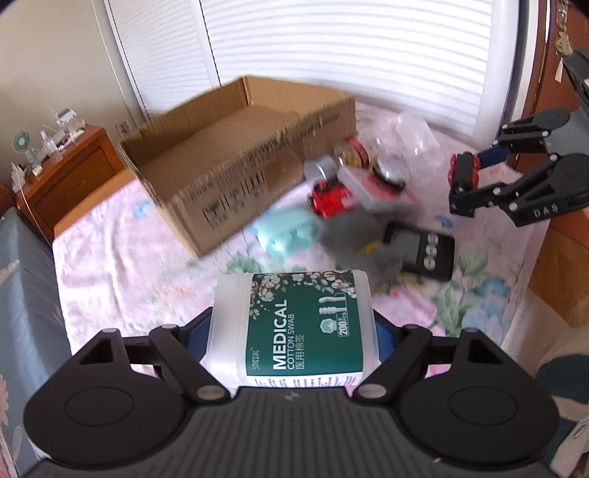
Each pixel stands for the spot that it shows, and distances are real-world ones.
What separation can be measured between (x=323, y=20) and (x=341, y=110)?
1.222 ft

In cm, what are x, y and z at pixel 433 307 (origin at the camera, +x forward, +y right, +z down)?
(20.2, 11.8, 5.0)

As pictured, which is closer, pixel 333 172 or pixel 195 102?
pixel 333 172

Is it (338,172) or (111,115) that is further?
(111,115)

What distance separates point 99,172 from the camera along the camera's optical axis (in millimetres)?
908

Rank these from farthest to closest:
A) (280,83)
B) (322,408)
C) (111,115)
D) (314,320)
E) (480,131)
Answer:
1. (111,115)
2. (480,131)
3. (280,83)
4. (314,320)
5. (322,408)

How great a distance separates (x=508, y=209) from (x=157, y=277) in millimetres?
324

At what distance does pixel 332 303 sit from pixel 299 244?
12.9 cm

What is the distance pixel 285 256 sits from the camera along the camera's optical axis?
25.5cm

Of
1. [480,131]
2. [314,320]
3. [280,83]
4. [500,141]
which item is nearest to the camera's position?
[314,320]

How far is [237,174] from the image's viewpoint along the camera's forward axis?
0.781ft

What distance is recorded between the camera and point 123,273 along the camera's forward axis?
26.9cm

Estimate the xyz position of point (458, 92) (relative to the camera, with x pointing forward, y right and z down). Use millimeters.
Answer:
(403, 333, -306)

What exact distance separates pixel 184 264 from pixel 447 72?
0.559 metres

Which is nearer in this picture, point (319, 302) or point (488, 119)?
point (319, 302)

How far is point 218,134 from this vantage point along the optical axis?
40.4cm

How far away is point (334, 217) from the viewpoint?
0.729 ft

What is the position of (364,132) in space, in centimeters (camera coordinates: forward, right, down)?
(37.2, 10.9, -17.0)

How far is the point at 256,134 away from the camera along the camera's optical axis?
377 millimetres

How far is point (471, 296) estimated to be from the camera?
19.9 centimetres

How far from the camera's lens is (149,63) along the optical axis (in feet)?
3.007

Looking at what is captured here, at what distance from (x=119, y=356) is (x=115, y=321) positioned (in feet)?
0.687

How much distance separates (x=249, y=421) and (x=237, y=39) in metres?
0.840
